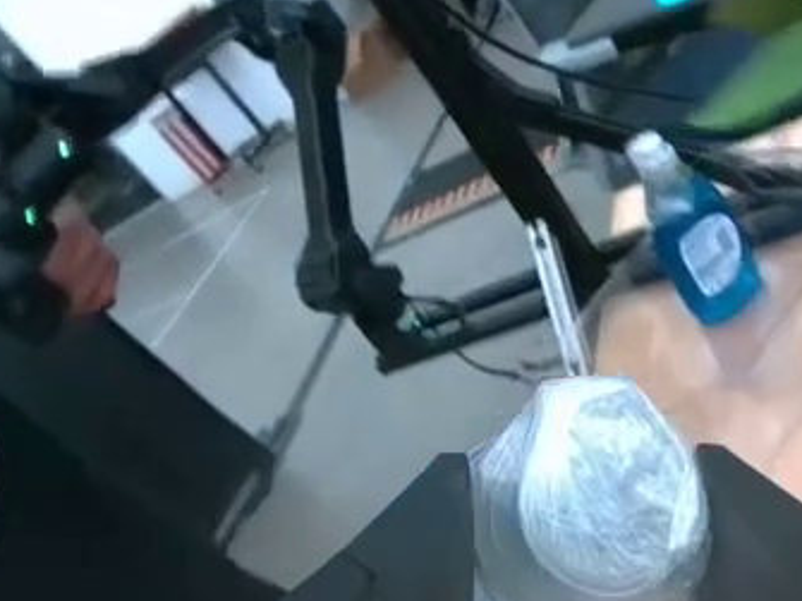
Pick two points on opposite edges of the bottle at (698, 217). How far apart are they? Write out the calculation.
True span ~ 6.2 cm
Edge pixels: (654, 245), (723, 203)
Apparent span = sqrt((723 - 654)**2 + (245 - 203)**2) = 81 px
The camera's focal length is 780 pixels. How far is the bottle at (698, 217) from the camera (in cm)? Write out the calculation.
Distance = focal length * true span / apparent span = 780 * 6.2 / 81 = 59.7 cm
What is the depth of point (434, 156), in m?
3.961
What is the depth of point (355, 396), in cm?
273.5
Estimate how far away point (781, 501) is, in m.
0.085
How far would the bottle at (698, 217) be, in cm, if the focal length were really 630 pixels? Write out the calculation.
Distance = focal length * true span / apparent span = 630 * 6.2 / 81 = 48.2 cm
